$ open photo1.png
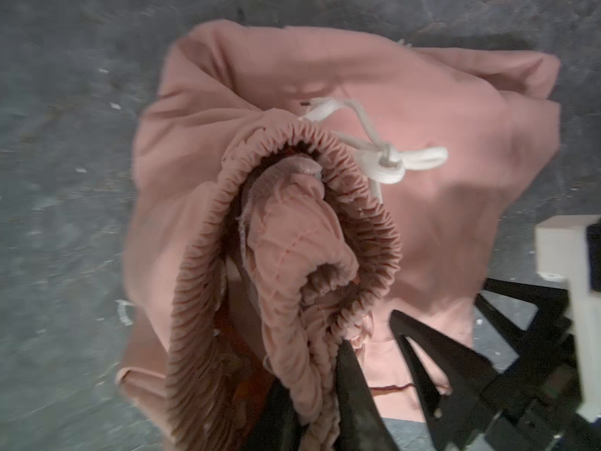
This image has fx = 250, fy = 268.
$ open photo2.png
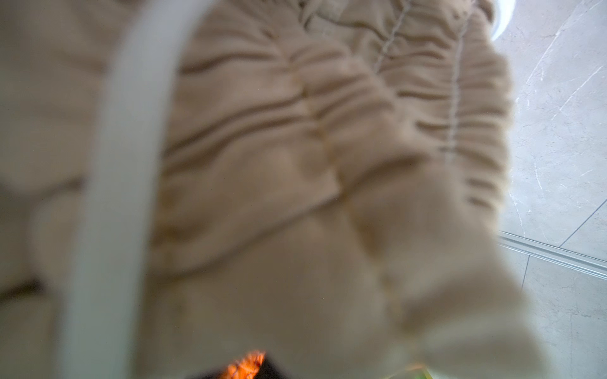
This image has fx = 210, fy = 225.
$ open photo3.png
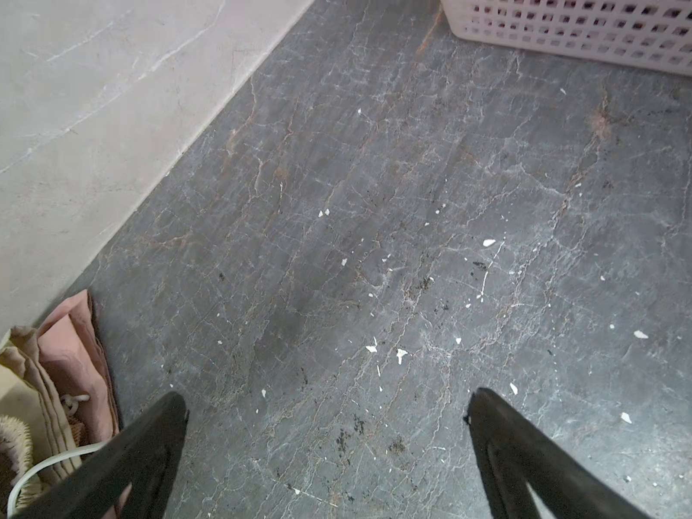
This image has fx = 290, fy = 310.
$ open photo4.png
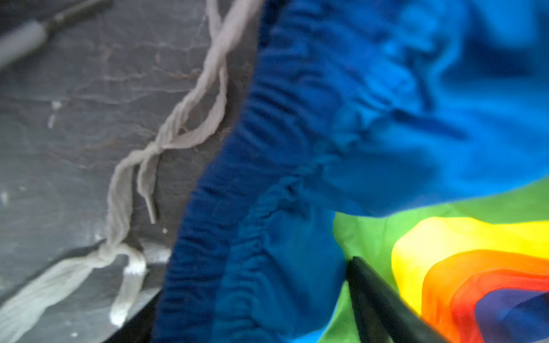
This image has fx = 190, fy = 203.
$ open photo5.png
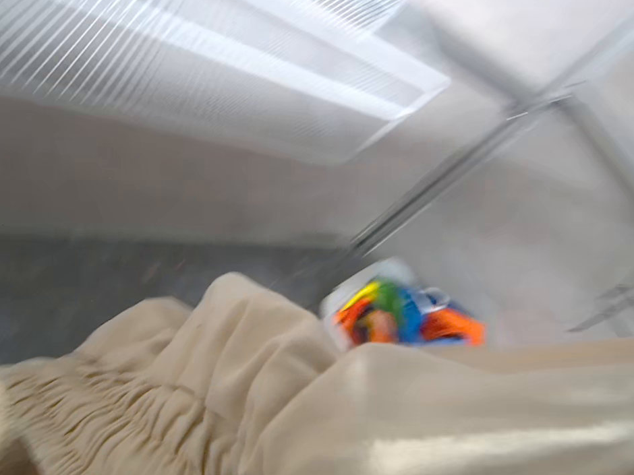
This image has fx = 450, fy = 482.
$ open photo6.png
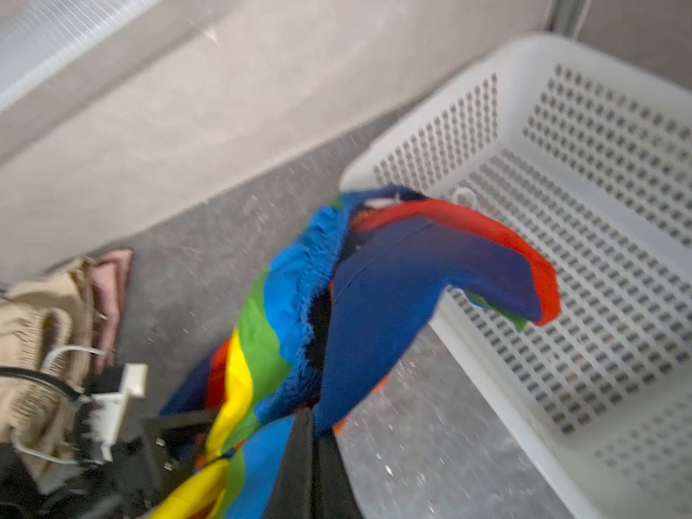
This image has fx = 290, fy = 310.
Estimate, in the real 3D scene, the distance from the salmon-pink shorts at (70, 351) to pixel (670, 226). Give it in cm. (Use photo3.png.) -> distance from the salmon-pink shorts at (70, 351) to pixel (670, 226) is roughly 57.0 centimetres
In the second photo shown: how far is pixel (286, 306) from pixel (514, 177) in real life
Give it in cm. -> As the crow flies, pixel (514, 177) to pixel (286, 306) is 58.8 centimetres.
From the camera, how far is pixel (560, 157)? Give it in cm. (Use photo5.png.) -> In camera coordinates, pixel (560, 157) has a depth of 77.4 centimetres.
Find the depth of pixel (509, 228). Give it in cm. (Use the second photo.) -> Pixel (509, 228) lies at roughly 63.1 centimetres from the camera.
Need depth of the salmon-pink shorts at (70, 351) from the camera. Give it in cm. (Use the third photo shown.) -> The salmon-pink shorts at (70, 351) have a depth from the camera of 32.2 centimetres.
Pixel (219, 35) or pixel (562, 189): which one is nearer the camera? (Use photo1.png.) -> In the comparison between pixel (219, 35) and pixel (562, 189), the closer to the camera is pixel (219, 35).
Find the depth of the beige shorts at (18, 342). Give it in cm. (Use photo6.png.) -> Seen from the camera, the beige shorts at (18, 342) lie at a depth of 37.0 centimetres.
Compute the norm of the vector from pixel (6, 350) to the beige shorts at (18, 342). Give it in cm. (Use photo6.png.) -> The Euclidean distance from pixel (6, 350) to the beige shorts at (18, 342) measures 2.4 centimetres.
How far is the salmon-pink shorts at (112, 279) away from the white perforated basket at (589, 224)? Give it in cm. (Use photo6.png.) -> The direct distance between the salmon-pink shorts at (112, 279) and the white perforated basket at (589, 224) works out to 68.5 centimetres.
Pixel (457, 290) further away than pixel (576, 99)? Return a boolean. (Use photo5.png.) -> true
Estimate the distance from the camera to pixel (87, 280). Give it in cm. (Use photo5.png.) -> The distance from the camera to pixel (87, 280) is 54.2 centimetres.
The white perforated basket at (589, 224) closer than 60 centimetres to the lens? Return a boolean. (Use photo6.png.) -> true
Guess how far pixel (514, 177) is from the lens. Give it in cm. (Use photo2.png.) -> The distance from the camera to pixel (514, 177) is 45.0 centimetres.
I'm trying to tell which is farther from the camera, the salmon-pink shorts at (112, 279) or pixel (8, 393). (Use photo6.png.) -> Between the salmon-pink shorts at (112, 279) and pixel (8, 393), the object deeper in the scene is the salmon-pink shorts at (112, 279).
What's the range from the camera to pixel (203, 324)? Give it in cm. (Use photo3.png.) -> The estimated depth of pixel (203, 324) from the camera is 30.8 centimetres.
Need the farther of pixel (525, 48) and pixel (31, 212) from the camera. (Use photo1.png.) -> Between pixel (525, 48) and pixel (31, 212), the one lying at greater depth is pixel (31, 212).
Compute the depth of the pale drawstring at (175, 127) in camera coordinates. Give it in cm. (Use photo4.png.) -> Along the camera's viewing axis, the pale drawstring at (175, 127) is 7.5 centimetres out.
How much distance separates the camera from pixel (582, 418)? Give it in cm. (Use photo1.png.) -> Looking through the camera, pixel (582, 418) is about 11.5 centimetres away.
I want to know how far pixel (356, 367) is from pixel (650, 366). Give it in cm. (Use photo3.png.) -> In the real scene, pixel (356, 367) and pixel (650, 366) are separated by 19.6 centimetres, point to point.
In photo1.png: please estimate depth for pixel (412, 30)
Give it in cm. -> The z-distance from the camera to pixel (412, 30) is 19.3 centimetres.
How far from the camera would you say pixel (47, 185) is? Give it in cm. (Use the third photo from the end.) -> The camera sees pixel (47, 185) at a depth of 6.5 centimetres.
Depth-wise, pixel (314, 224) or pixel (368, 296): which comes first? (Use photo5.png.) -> From the camera's viewpoint, the closer of pixel (314, 224) and pixel (368, 296) is pixel (368, 296).
